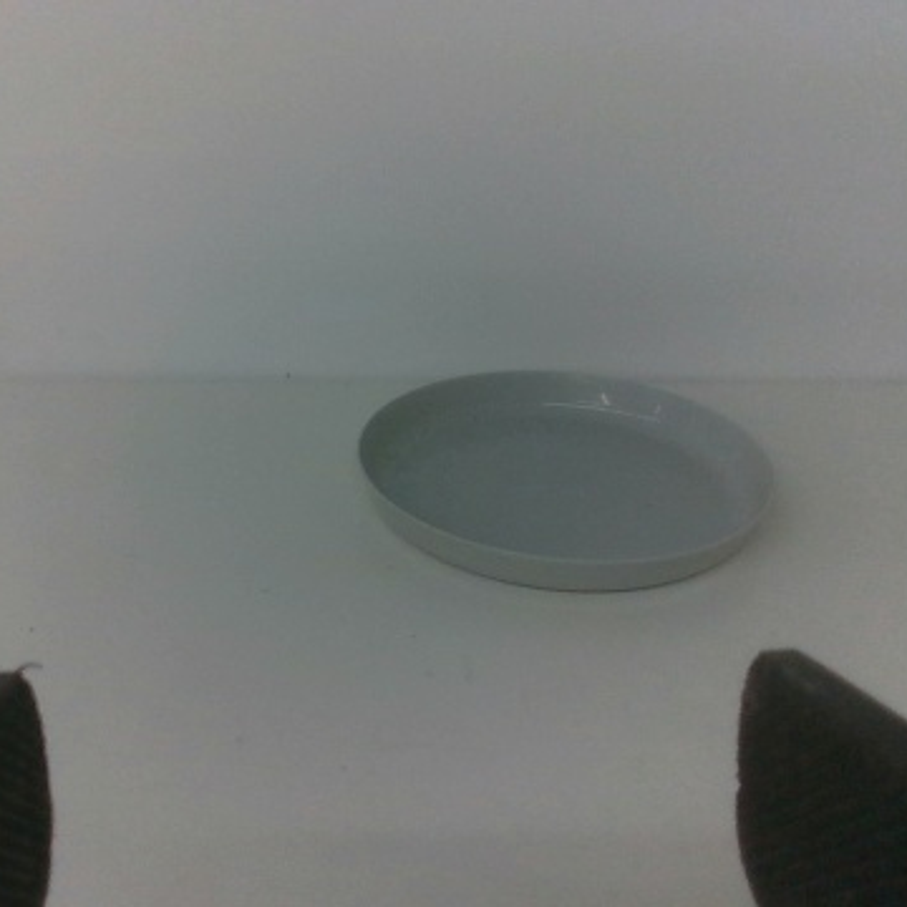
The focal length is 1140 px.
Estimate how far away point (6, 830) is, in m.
0.107
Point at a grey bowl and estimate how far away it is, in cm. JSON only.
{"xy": [568, 474], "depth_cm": 53.8}
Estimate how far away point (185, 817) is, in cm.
34.6
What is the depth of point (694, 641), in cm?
42.8
